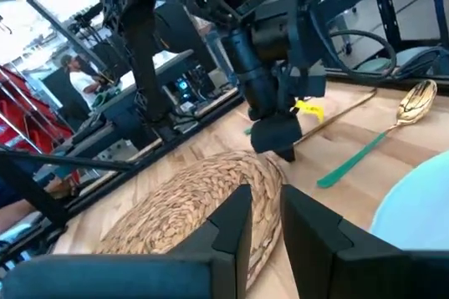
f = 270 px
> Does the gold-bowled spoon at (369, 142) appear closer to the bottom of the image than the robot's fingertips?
no
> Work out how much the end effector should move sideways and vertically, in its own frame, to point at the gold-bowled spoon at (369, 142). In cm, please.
right 16.3 cm; down 6.2 cm
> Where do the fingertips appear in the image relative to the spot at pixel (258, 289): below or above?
above
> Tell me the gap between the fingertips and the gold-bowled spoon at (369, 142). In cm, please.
~30.4 cm
